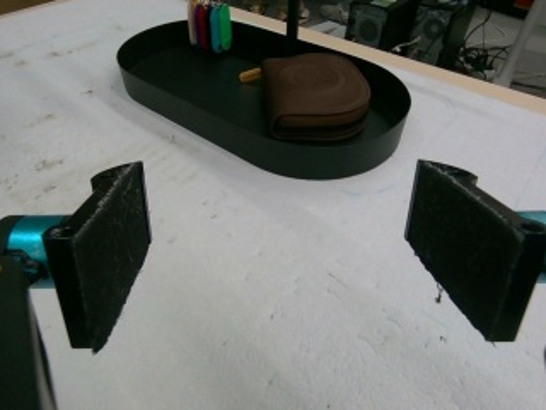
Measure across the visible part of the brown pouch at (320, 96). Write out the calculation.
Real size ≈ 8.4 cm
Endpoints: (265, 96), (369, 96)
Size in pixels = 369 − 265 = 104 px
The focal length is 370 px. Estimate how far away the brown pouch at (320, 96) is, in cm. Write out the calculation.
Depth = focal length × real size ÷ size in pixels = 370 × 8.4 ÷ 104 = 29.9 cm
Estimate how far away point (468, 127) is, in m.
0.313
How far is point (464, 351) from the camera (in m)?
0.180
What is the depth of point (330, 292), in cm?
20.5
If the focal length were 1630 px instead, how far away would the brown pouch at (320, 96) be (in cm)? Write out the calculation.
Depth = focal length × real size ÷ size in pixels = 1630 × 8.4 ÷ 104 = 131.7 cm
